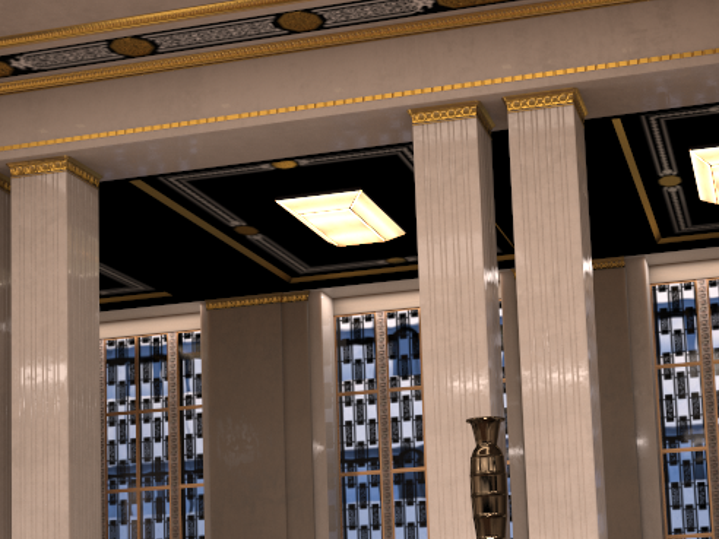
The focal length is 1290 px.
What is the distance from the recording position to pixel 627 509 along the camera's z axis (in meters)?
18.8

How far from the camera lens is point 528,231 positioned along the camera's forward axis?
1333cm

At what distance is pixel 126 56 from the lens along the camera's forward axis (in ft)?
48.8

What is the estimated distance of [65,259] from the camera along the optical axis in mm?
14992

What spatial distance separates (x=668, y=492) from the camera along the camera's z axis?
19.3 meters

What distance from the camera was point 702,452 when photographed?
63.3 ft

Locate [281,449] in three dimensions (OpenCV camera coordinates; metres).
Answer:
(-1.27, 2.90, 20.82)

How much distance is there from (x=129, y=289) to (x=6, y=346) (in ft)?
20.5

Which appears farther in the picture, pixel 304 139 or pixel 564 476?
pixel 304 139

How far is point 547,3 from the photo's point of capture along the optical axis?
44.7 ft

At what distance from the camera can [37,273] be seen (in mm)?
15061

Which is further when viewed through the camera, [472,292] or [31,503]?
[31,503]

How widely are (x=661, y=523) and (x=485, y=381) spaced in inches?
274

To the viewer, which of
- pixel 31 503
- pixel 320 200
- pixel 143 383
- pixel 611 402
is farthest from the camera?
pixel 143 383

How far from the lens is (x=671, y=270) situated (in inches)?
792

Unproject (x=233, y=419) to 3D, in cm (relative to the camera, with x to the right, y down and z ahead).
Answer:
(-206, 246, 2121)

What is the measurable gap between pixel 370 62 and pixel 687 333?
816 centimetres

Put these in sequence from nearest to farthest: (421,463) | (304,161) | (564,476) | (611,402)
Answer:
(564,476), (304,161), (611,402), (421,463)

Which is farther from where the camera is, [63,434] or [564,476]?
[63,434]

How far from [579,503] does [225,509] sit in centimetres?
958

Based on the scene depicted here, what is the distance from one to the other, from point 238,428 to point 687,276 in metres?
7.62

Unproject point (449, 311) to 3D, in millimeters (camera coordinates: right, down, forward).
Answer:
(930, 437, 13399)

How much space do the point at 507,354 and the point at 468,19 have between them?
7.38m
